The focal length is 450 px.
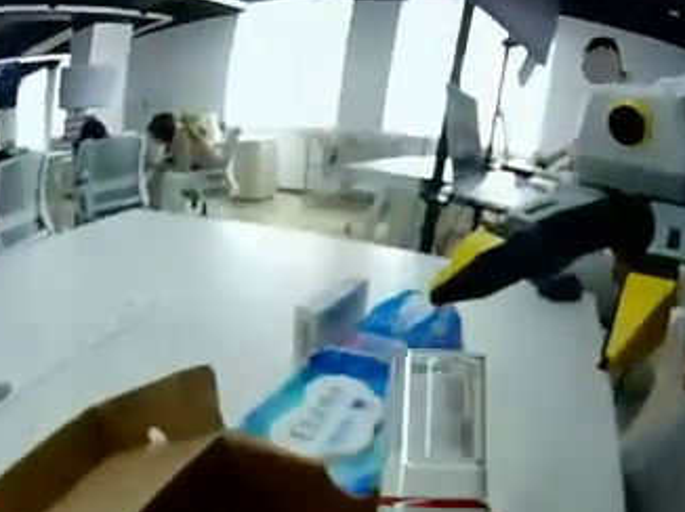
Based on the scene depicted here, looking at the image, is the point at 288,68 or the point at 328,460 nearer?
the point at 328,460

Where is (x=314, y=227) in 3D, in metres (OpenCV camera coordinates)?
(-0.248, -0.246, 3.848)

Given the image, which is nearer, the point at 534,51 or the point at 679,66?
the point at 534,51

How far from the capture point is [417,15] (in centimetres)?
418.2

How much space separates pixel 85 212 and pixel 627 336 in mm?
3338

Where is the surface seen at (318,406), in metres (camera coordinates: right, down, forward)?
(-0.021, 0.117, 0.335)

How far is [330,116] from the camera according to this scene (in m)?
4.81

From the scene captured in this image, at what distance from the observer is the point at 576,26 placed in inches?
133.40

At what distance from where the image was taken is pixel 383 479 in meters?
0.10

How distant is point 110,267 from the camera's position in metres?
0.73

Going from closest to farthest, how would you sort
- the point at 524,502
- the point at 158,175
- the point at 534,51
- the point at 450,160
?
1. the point at 524,502
2. the point at 450,160
3. the point at 534,51
4. the point at 158,175

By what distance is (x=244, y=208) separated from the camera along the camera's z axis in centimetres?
445.4

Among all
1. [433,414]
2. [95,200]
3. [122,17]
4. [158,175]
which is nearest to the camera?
[433,414]

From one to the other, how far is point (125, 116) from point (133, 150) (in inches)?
137.78

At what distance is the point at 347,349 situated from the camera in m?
0.41

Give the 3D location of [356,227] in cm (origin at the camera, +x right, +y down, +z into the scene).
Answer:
(11.7, -24.9, 393.1)

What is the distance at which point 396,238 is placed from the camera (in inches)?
98.07

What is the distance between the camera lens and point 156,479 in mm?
194

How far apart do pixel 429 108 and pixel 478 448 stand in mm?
4639

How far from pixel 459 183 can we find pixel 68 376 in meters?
0.85

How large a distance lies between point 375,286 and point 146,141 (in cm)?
287.3

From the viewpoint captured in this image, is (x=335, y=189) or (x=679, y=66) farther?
(x=335, y=189)

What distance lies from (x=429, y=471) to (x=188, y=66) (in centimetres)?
611.8
